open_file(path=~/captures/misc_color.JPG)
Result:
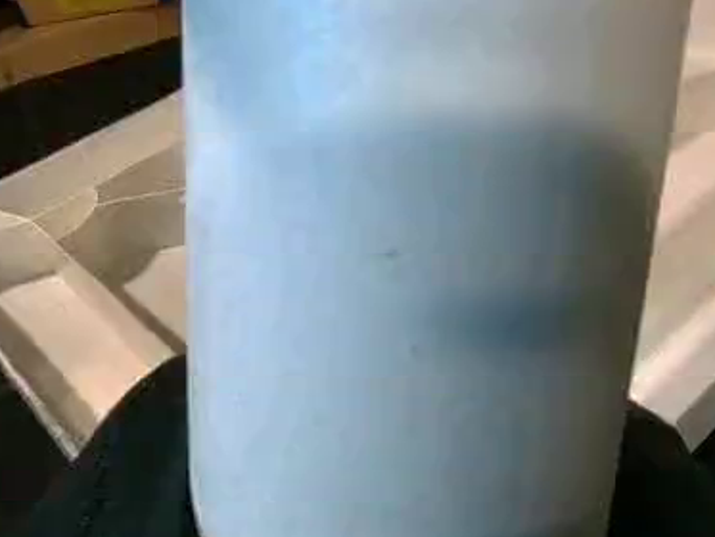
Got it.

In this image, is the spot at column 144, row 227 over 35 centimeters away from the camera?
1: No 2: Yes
2: Yes
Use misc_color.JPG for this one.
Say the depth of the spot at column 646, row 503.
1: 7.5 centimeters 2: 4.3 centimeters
1: 7.5 centimeters
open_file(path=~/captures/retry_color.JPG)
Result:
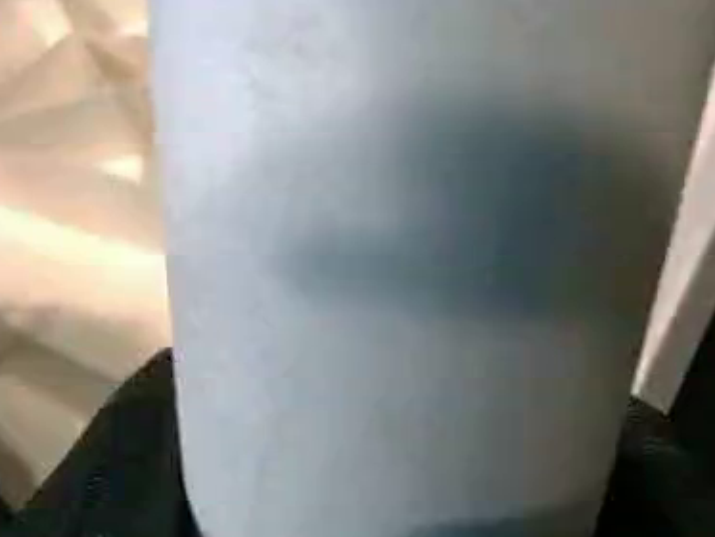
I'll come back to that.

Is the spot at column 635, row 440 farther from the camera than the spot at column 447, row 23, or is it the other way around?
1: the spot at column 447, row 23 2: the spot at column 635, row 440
2: the spot at column 635, row 440
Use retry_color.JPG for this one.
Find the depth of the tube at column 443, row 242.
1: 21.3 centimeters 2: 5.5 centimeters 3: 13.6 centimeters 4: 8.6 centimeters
2: 5.5 centimeters
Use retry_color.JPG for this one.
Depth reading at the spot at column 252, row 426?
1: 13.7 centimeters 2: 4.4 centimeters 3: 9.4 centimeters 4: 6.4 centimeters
4: 6.4 centimeters
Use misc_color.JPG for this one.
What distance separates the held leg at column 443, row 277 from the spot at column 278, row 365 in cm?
1.6 centimeters
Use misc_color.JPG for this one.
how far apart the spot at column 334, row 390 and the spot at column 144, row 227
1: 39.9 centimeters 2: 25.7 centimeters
1: 39.9 centimeters
